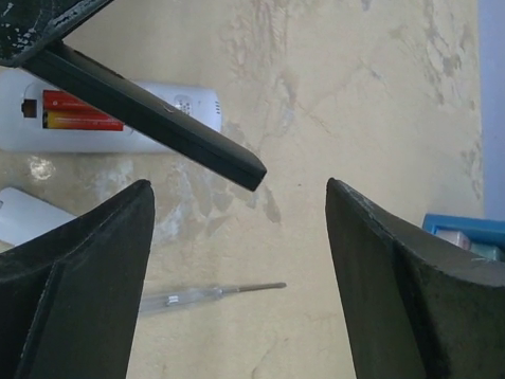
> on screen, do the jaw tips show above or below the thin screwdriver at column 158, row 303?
Above.
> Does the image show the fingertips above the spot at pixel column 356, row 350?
Yes.
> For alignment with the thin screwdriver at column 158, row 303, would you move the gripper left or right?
Left.
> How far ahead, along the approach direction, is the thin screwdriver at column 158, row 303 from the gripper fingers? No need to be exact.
Around 0.01 m.
